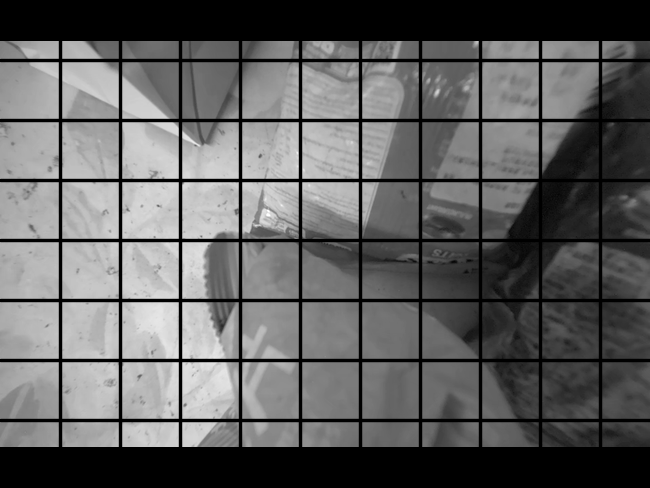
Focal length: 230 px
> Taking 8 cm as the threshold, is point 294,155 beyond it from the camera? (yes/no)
Yes
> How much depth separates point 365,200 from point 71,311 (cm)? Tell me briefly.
3.9 cm.
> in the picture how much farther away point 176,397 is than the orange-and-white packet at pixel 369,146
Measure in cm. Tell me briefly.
5.2 cm farther.
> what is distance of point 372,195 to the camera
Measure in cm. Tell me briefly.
Roughly 9.1 cm.
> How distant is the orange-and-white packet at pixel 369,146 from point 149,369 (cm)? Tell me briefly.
Roughly 16.2 cm.
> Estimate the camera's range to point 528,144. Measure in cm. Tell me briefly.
Depth: 6.9 cm.
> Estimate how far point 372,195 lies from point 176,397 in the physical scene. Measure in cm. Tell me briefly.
I'd say 15.2 cm.
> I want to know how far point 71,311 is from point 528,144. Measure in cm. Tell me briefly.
22.6 cm
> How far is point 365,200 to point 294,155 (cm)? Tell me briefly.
Looks like 3.5 cm.
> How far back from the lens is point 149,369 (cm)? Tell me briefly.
Around 13.4 cm.
